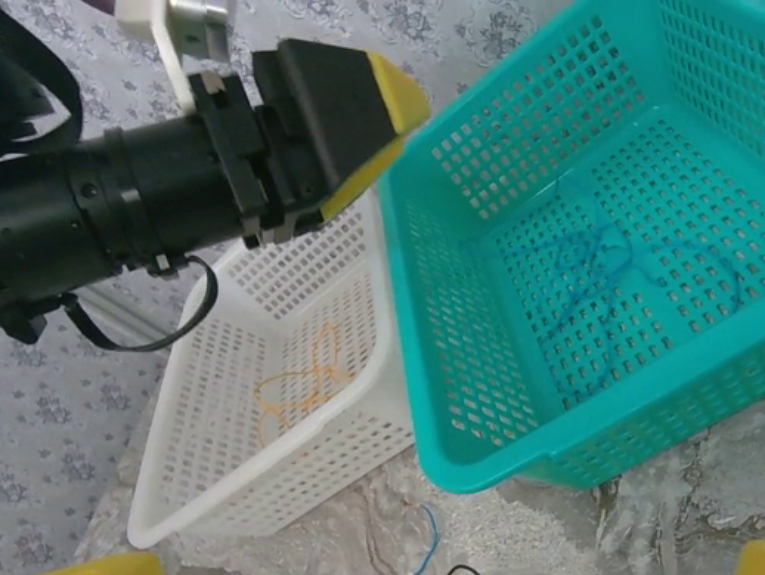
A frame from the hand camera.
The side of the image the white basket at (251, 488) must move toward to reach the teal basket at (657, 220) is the right.
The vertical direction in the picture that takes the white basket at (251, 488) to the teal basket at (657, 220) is up.
